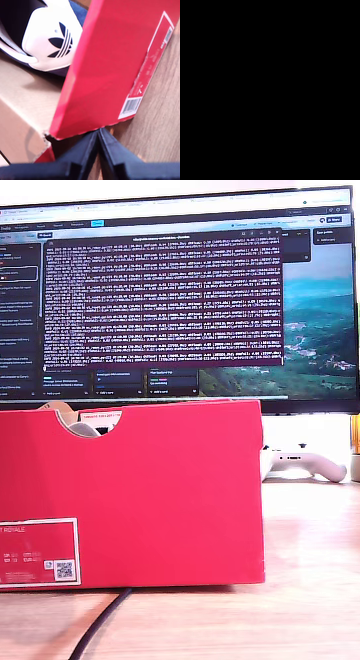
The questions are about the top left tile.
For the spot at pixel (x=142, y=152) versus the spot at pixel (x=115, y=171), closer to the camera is the spot at pixel (x=115, y=171).
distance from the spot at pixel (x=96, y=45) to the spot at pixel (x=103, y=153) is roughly 6.1cm
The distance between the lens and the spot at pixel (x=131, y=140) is 18.0cm.
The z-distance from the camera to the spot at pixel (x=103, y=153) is 9.8cm.
